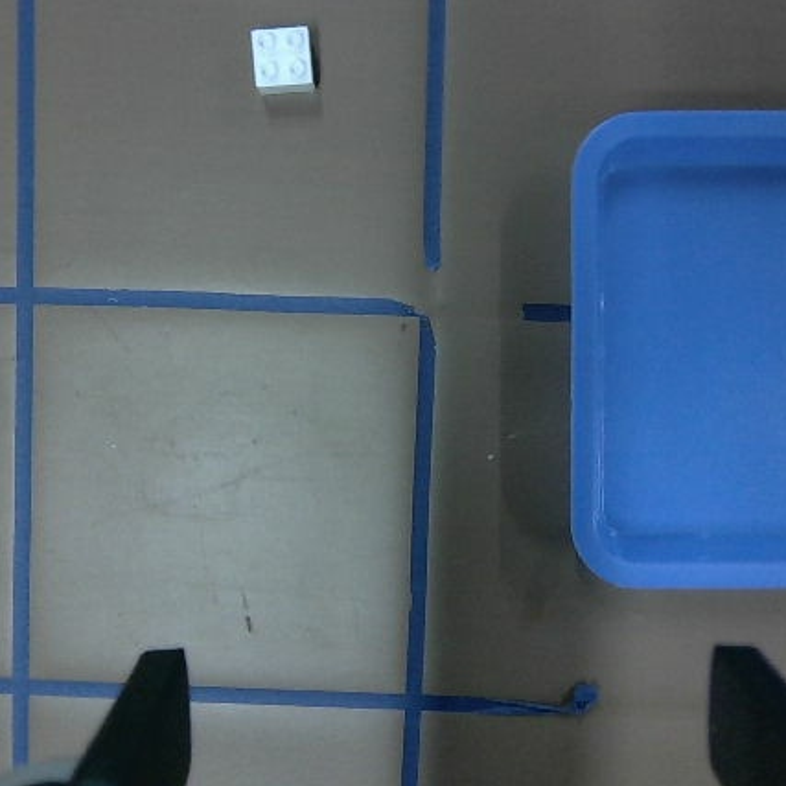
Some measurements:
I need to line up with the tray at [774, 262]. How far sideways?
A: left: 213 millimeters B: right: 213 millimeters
B
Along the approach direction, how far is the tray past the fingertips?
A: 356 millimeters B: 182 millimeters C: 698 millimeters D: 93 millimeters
A
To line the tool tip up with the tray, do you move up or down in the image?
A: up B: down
A
